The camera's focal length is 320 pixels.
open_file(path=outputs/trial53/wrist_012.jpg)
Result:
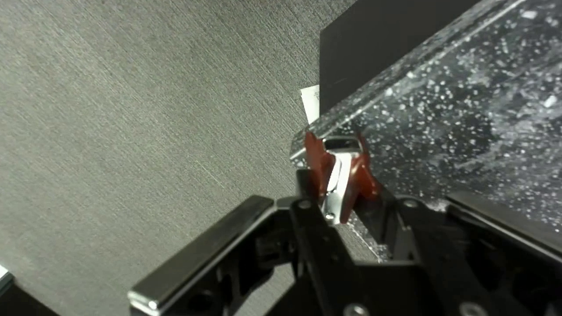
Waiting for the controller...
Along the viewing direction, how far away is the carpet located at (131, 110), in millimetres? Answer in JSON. {"estimate_mm": 1181}
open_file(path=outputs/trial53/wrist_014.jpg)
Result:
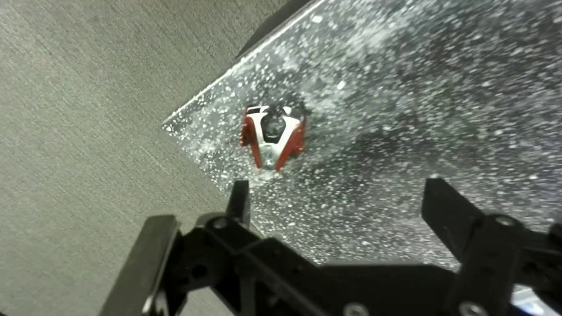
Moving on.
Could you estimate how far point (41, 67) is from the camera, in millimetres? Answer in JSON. {"estimate_mm": 1121}
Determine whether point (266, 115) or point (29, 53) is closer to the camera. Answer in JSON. {"estimate": "point (266, 115)"}
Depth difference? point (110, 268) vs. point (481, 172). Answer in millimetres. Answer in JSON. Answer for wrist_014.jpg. {"estimate_mm": 1309}
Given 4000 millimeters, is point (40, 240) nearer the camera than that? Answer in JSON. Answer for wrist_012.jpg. {"estimate": true}
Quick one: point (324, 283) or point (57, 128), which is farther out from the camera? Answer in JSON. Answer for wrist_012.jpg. {"estimate": "point (57, 128)"}
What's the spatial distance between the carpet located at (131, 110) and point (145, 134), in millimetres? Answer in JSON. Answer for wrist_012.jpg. {"estimate_mm": 103}
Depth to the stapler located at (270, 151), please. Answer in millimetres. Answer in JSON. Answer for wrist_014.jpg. {"estimate_mm": 258}
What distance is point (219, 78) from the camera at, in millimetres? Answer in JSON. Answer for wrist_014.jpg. {"estimate_mm": 233}
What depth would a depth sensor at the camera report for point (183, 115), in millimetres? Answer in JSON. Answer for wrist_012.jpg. {"estimate_mm": 1157}
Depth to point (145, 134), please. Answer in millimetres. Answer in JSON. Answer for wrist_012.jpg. {"estimate_mm": 1218}
